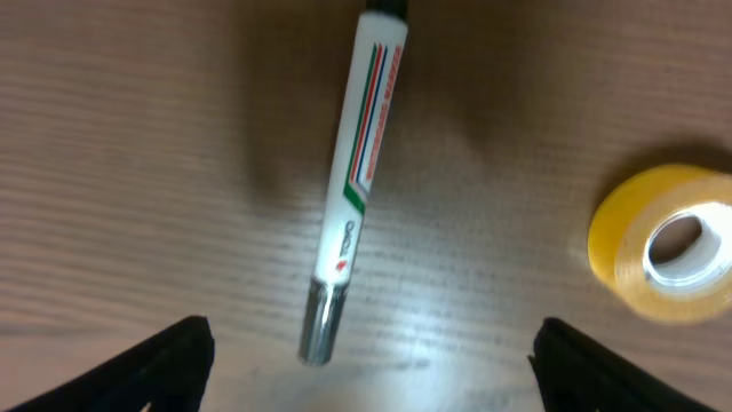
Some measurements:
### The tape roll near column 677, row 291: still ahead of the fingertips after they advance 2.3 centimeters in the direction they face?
Yes.

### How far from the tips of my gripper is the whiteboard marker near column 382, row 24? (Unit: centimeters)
9.1 centimeters.

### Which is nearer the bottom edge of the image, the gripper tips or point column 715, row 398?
Point column 715, row 398.

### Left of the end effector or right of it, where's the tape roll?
Right.

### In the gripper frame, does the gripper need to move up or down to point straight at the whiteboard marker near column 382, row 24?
Up.

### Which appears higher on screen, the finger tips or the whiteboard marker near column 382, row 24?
The whiteboard marker near column 382, row 24.

